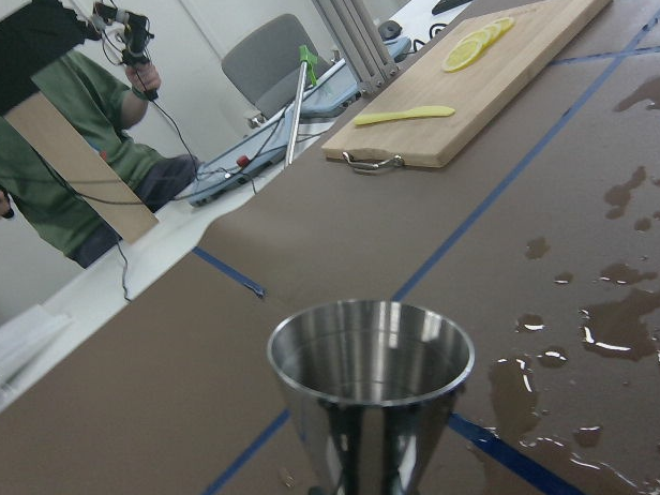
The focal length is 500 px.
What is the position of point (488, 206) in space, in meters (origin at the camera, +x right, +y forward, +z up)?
(0.134, 0.423, 0.035)

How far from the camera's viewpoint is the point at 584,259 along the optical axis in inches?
12.81

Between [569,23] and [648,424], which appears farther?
[569,23]

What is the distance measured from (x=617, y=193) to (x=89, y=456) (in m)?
0.492

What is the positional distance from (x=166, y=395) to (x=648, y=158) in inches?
17.57

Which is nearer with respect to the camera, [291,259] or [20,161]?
[291,259]

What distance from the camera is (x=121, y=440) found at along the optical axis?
1.461 feet

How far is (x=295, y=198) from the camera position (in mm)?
648

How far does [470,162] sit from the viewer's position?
1.604 feet

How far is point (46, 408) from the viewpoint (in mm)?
569

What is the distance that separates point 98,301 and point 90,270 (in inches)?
9.27

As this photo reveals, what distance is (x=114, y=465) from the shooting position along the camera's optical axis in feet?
1.390

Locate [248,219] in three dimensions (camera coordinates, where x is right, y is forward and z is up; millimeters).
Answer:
(-112, 680, 39)

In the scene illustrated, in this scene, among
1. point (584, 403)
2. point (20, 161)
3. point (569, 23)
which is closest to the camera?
point (584, 403)

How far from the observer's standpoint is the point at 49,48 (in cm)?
107.9

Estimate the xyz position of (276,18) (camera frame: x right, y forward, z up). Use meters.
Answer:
(-0.244, 2.300, 1.055)

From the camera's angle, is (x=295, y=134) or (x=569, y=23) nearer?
(x=569, y=23)

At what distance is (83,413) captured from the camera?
51.9cm

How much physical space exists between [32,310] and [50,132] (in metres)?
0.394

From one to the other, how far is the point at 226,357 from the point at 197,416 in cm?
6.0

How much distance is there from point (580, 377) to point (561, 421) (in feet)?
0.091

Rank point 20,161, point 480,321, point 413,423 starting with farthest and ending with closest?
point 20,161 > point 480,321 > point 413,423

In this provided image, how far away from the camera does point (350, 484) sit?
0.500 ft
